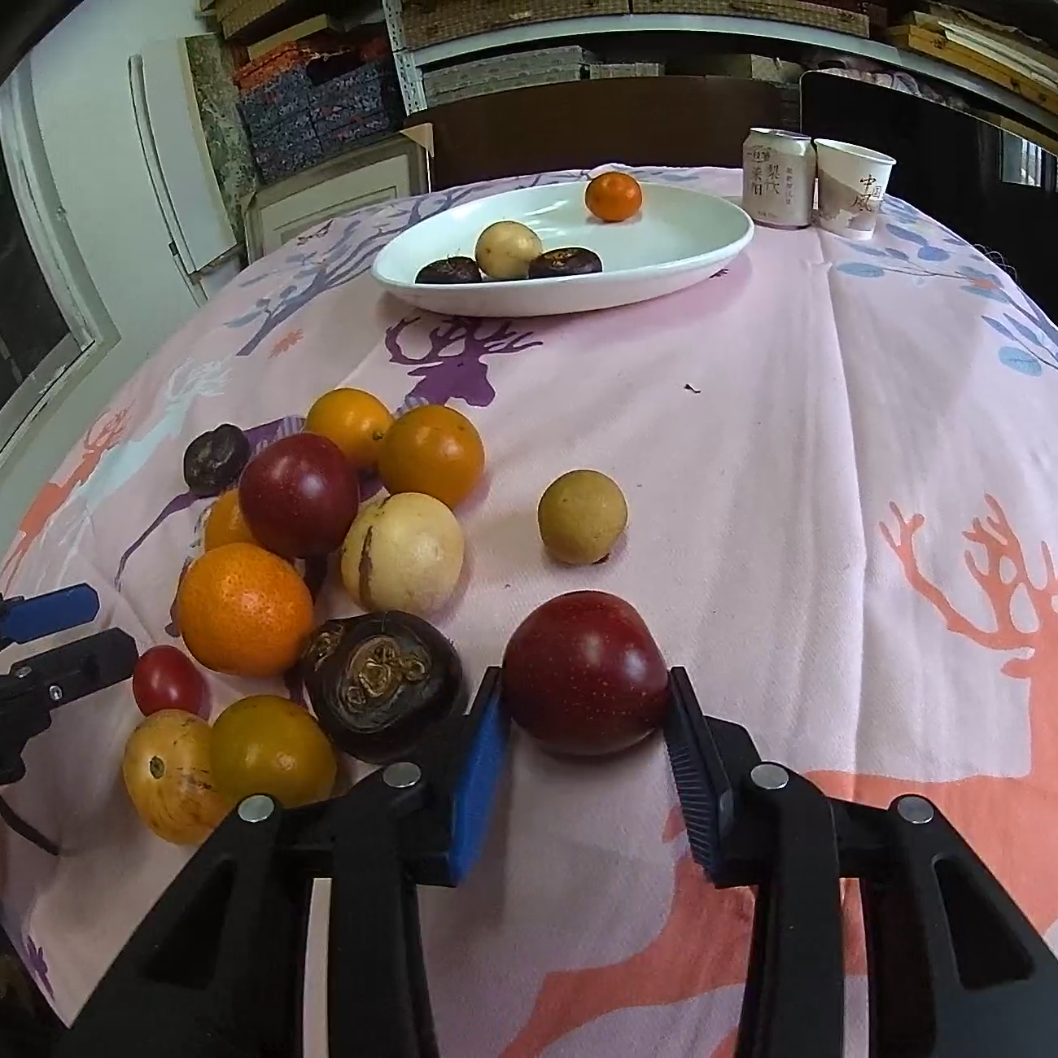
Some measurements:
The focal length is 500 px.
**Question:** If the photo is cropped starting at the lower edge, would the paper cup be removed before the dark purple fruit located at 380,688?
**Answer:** no

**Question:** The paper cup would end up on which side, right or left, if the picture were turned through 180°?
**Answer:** left

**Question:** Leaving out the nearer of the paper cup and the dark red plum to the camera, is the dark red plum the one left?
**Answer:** no

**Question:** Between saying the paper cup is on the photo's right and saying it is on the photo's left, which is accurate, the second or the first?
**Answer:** the first

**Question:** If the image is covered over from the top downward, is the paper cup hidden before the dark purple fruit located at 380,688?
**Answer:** yes

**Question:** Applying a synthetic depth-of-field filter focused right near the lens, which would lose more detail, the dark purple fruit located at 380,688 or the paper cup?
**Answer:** the paper cup

